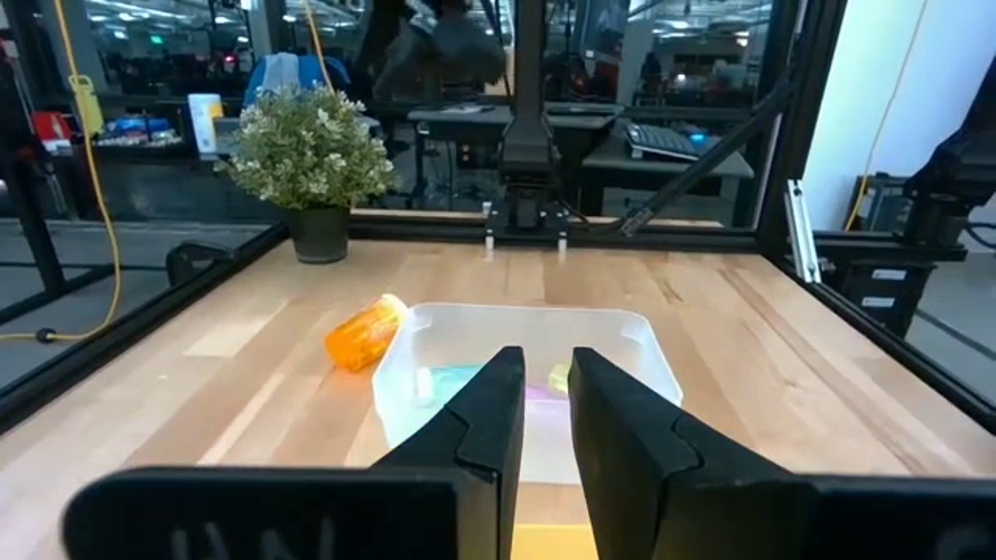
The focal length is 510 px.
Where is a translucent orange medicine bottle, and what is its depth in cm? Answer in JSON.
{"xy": [361, 336], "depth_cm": 43.2}
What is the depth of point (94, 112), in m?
1.962
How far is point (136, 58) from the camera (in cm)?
303.4
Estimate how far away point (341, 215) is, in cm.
65.0
